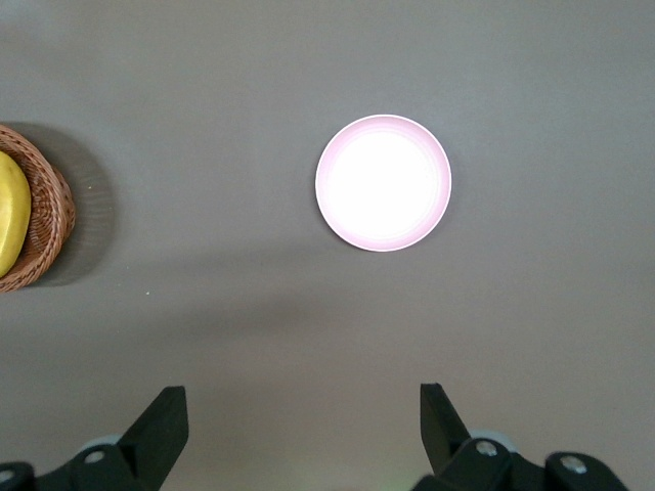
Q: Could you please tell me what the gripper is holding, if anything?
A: Nothing
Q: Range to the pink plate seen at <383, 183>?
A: The depth is 58.5 centimeters.
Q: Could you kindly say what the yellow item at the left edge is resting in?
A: A brown woven basket
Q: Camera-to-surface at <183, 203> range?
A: Maybe 60.4 centimeters.
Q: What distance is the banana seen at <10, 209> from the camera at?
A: The camera is 55.5 centimeters from the banana seen at <10, 209>.
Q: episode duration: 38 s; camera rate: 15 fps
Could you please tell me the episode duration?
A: 38 s
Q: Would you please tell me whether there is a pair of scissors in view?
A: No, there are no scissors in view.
